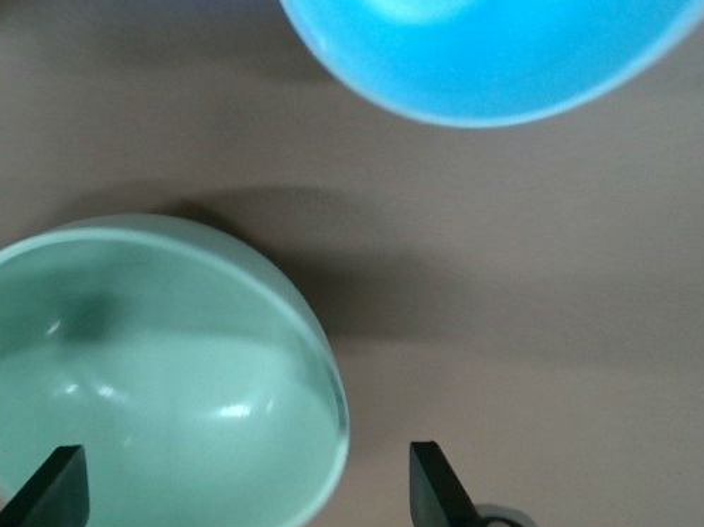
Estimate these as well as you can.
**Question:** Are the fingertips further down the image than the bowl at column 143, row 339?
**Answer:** Yes.

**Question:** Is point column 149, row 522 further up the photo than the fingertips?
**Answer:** No.

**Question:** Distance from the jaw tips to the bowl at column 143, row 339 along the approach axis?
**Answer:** Roughly 3 inches.

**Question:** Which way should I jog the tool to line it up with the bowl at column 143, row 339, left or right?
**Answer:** Left, I think.

